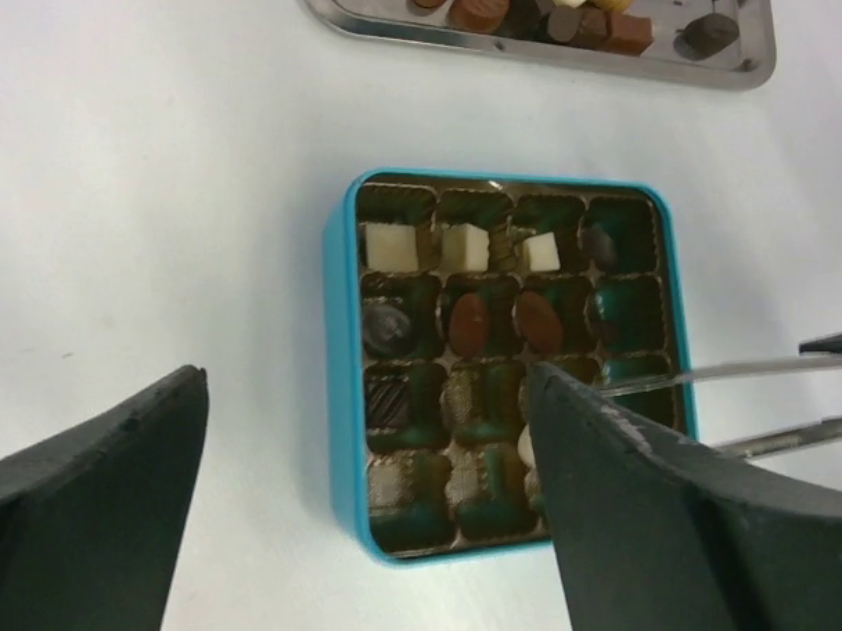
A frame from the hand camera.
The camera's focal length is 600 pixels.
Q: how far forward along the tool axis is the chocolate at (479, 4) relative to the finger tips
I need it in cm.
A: 28.9 cm
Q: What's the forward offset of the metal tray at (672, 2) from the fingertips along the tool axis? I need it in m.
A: 0.354 m
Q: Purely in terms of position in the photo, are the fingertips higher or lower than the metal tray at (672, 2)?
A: Lower
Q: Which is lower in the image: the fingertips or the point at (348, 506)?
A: The point at (348, 506)
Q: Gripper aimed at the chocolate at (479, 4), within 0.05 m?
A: No
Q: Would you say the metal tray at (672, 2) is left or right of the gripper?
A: Right
